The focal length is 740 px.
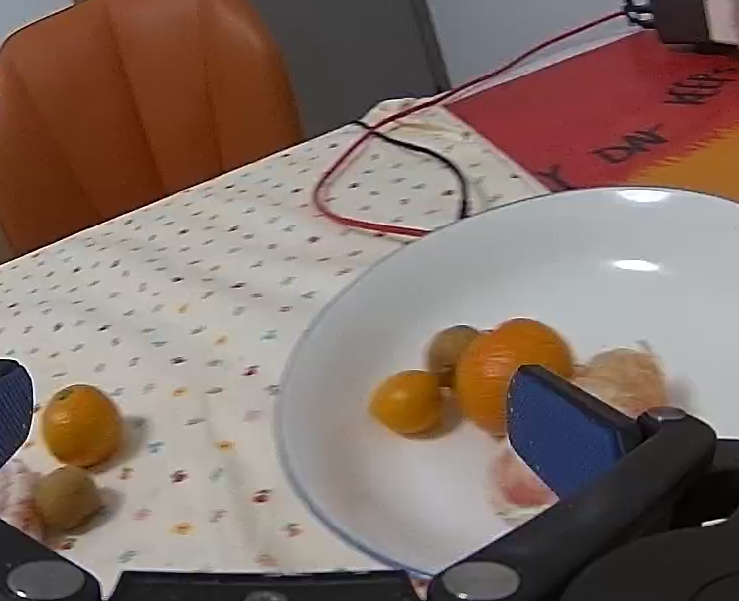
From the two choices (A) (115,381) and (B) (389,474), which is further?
(A) (115,381)

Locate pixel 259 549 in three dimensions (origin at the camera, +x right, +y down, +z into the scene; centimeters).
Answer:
(-3.8, 9.4, 26.4)

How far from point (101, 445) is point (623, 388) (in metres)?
0.227

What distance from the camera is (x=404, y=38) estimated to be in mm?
2003

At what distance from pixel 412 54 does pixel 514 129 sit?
5.305 ft

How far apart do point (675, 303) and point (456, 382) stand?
102 mm

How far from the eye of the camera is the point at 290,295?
0.413 meters

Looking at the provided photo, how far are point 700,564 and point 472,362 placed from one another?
0.199 meters

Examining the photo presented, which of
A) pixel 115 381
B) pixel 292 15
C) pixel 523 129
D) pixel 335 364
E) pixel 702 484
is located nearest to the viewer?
pixel 702 484

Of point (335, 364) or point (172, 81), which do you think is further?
point (172, 81)

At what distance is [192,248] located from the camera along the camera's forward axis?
20.03 inches

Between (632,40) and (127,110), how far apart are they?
2.442 ft

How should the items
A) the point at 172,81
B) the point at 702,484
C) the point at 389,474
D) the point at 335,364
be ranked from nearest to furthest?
the point at 702,484, the point at 389,474, the point at 335,364, the point at 172,81

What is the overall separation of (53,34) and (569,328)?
38.92 inches

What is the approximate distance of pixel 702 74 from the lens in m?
0.504

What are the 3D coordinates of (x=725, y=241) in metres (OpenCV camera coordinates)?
(0.148, -0.019, 0.282)

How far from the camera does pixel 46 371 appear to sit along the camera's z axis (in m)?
0.418

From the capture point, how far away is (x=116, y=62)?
3.355ft

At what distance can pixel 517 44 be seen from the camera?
153.5 cm

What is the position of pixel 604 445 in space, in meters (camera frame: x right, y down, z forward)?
(0.034, 0.022, 0.103)

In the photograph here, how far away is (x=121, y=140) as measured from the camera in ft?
3.451

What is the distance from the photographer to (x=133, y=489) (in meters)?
0.312
